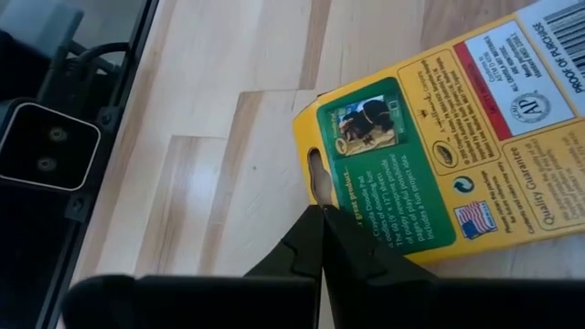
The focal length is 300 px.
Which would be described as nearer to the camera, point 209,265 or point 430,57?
point 430,57

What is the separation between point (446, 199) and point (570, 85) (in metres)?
0.047

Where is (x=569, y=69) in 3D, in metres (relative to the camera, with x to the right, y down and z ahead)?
(0.081, -0.028, 0.086)

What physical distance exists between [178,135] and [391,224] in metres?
0.129

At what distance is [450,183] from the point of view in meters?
0.092

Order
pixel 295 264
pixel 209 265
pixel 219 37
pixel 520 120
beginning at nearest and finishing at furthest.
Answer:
pixel 295 264 → pixel 520 120 → pixel 209 265 → pixel 219 37

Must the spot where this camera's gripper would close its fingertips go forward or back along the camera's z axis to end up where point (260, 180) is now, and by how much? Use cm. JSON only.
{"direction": "forward", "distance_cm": 2.9}

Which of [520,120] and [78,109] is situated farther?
[78,109]

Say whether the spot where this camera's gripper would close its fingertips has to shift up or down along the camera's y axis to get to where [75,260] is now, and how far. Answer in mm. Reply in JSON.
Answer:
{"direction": "down", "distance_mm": 41}

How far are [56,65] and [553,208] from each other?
0.810ft

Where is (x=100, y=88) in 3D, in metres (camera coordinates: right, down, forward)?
(-0.133, -0.054, 0.201)

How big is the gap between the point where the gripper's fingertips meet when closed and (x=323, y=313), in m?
0.036

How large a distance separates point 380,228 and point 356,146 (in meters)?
0.030

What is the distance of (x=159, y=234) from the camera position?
0.519ft

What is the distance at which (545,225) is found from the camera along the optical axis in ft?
0.264

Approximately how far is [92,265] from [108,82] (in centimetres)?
12.3

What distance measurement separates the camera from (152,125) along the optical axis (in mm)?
185

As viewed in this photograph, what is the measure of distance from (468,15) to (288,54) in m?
0.079

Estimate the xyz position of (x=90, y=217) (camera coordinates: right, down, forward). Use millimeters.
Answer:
(-132, 33, 191)

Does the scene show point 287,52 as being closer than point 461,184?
No

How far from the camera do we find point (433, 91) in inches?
3.99

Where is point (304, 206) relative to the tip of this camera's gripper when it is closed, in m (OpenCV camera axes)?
(-0.006, -0.002, 0.015)

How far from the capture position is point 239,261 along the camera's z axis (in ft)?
0.433

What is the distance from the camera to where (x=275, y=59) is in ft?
0.500

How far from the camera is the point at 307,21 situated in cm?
14.9

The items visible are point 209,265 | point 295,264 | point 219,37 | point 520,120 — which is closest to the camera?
point 295,264

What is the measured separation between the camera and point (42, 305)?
7.35 inches
